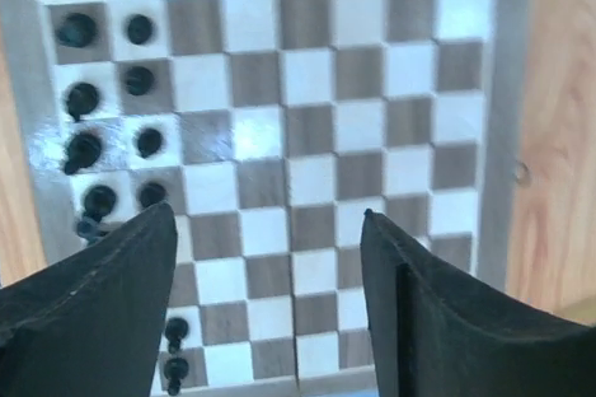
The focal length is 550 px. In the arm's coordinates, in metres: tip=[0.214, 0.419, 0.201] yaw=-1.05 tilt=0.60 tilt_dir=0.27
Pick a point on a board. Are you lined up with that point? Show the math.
Board: pixel (261, 94)
Going straight down, the gripper lands at: (231, 100)
Gap right in the picture ≈ 0.016 m
Gap up in the picture ≈ 0.002 m
Picture right, in the arm's axes = (cos(yaw), sin(yaw)) = (cos(-1.05), sin(-1.05)) = (0.498, -0.867)
Picture up, in the arm's axes = (-sin(yaw), cos(yaw)) = (0.867, 0.498)
Move = gap right × picture right + gap up × picture up = 0.016 × (0.498, -0.867) + 0.002 × (0.867, 0.498) = (0.010, -0.013) m
Target = tip + move = (0.214, 0.419) + (0.010, -0.013) = (0.224, 0.406) m
Distance to move = √(0.010² + (-0.013)²) = 0.016 m
Lined up (within 0.02 m)? 0.016 < 0.02, so yes
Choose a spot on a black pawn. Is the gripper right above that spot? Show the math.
Black pawn: pixel (74, 34)
Going straight down, the gripper lands at: (231, 100)
Gap right in the picture ≈ -0.080 m
Gap up in the picture ≈ 0.038 m
Picture right, in the arm's axes = (cos(yaw), sin(yaw)) = (cos(-1.05), sin(-1.05)) = (0.498, -0.867)
Picture up, in the arm's axes = (-sin(yaw), cos(yaw)) = (0.867, 0.498)
Move = gap right × picture right + gap up × picture up = -0.080 × (0.498, -0.867) + 0.038 × (0.867, 0.498) = (-0.007, 0.088) m
Target = tip + move = (0.214, 0.419) + (-0.007, 0.088) = (0.207, 0.507) m
Distance to move = √((-0.007)² + 0.088²) = 0.088 m
Lined up (within 0.02 m)? 0.088 ≥ 0.02, so no
